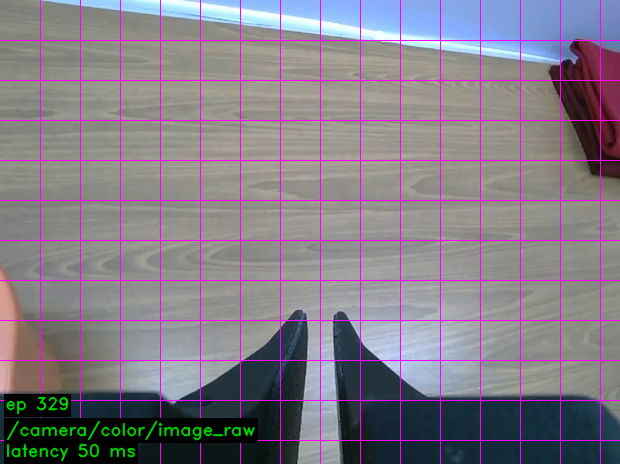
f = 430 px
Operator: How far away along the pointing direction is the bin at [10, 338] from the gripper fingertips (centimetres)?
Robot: 1.5 centimetres
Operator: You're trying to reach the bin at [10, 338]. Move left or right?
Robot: Left
